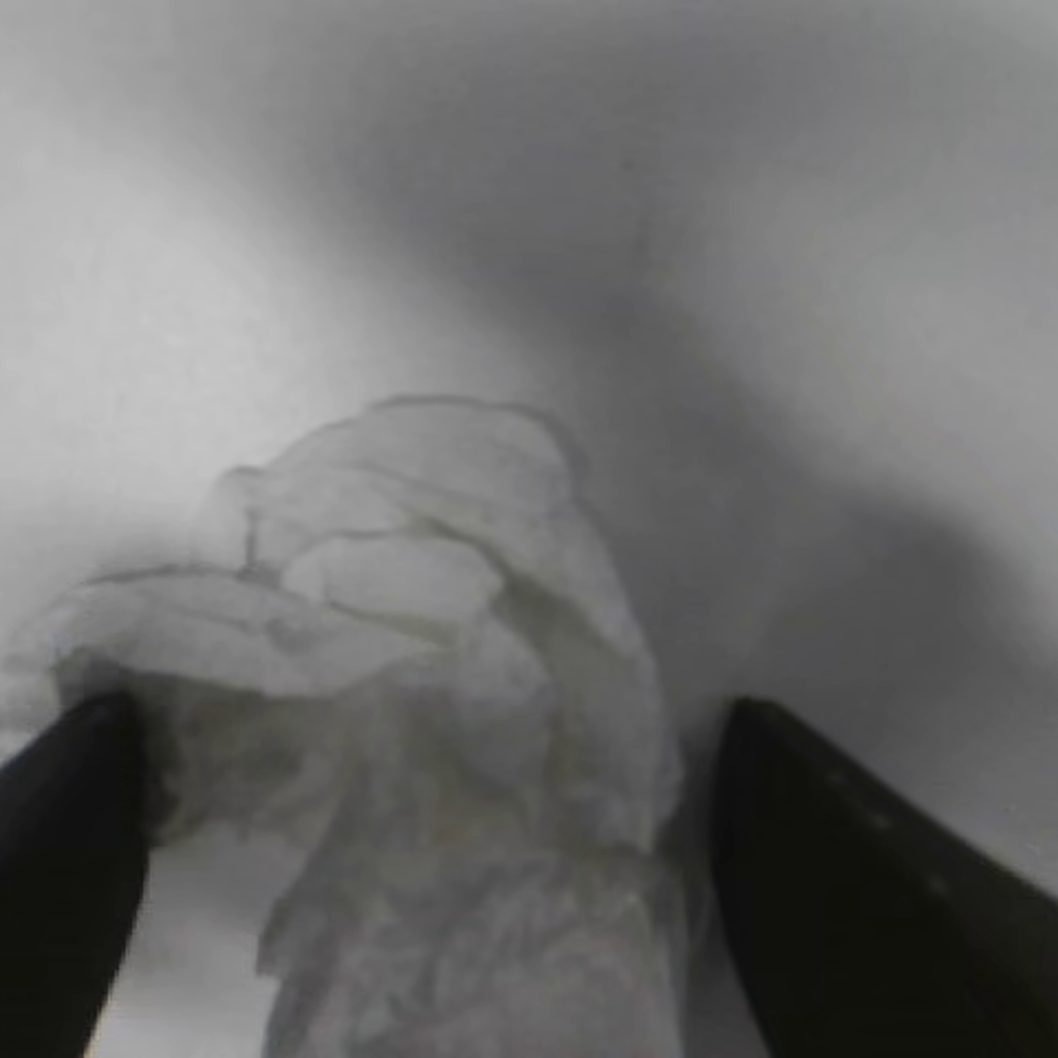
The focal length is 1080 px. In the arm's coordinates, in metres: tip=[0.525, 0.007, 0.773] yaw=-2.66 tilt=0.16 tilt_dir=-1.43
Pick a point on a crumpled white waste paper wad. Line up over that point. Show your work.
Crumpled white waste paper wad: at (413, 583)
Spot straight below the gripper: (422, 778)
Error right in the image ≈ -0.002 m
Error up in the image ≈ 0.026 m
Image right, in the arm's axes = (cos(yaw), sin(yaw)) = (cos(-2.66), sin(-2.66)) = (-0.886, -0.463)
Image up, in the arm's axes = (-sin(yaw), cos(yaw)) = (0.463, -0.886)
Move = error right × image right + error up × image up = -0.002 × (-0.886, -0.463) + 0.026 × (0.463, -0.886) = (0.014, -0.022) m
Target = tip + move = (0.525, 0.007) + (0.014, -0.022) = (0.539, -0.015) m
Length of the move = √(0.014² + (-0.022)²) = 0.026 m
Lined up before the move (within 0.02 m)? 0.026 ≥ 0.02, so no
